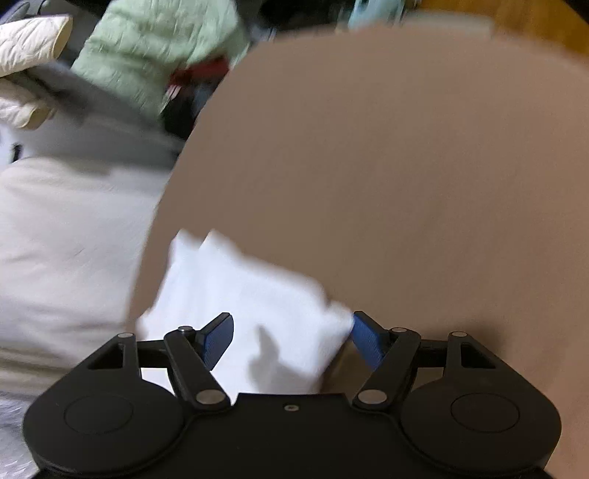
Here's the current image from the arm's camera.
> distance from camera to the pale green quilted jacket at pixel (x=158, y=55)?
About 23.1 in.
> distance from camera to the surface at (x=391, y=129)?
About 7.0 in.
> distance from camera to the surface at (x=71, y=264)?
About 26.6 in.
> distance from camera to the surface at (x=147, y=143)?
About 30.6 in.
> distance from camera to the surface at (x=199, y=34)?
About 23.1 in.
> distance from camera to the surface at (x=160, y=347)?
About 3.3 in.
